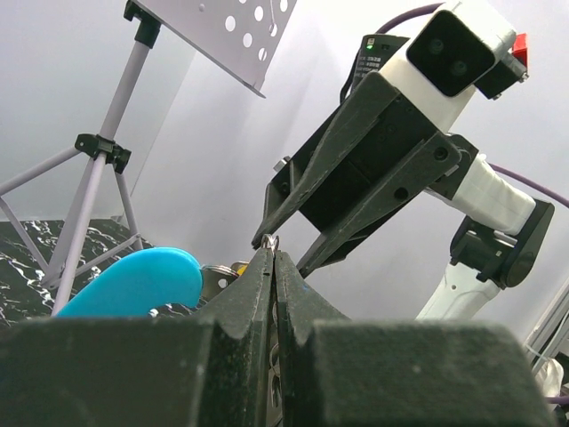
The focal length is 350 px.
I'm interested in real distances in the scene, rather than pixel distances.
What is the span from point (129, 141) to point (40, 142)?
237 millimetres

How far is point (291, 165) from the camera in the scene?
232mm

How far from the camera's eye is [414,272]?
2.580 feet

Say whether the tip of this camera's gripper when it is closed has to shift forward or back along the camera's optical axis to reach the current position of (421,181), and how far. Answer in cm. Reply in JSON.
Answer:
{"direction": "forward", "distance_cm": 4.7}

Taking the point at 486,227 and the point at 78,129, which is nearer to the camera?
the point at 486,227

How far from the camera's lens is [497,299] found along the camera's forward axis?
74.2 centimetres

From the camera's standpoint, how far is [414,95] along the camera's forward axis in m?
0.211

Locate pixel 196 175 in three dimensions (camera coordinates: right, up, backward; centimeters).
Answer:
(-22.0, 10.9, -93.8)

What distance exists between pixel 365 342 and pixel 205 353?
15 mm

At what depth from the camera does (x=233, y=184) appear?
2.969ft

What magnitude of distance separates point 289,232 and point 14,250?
0.557m

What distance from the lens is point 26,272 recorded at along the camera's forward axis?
0.572 meters

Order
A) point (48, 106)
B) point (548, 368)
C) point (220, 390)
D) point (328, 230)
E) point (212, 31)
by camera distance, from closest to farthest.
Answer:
point (220, 390) → point (328, 230) → point (212, 31) → point (48, 106) → point (548, 368)

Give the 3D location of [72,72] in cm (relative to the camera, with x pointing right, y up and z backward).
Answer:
(-39.9, 27.9, -66.8)

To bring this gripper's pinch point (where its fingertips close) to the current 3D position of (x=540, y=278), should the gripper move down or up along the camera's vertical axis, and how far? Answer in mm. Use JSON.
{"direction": "down", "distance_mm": 112}

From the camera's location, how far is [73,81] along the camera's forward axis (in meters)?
0.679

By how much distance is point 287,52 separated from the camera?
0.854m

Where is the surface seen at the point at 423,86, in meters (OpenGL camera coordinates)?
(0.089, 0.079, -0.210)

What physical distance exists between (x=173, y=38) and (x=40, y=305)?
2.225 feet

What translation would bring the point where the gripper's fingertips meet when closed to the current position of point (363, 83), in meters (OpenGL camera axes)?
(0.050, 0.094, -0.048)

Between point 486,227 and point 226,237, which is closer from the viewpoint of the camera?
point 486,227

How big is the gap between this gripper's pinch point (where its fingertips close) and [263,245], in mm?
13

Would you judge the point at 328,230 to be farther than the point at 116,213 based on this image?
No

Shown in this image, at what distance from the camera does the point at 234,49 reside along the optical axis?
51.3 cm

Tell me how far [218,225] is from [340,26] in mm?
567

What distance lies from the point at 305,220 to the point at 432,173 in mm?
654

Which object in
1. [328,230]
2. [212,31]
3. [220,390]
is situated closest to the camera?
[220,390]
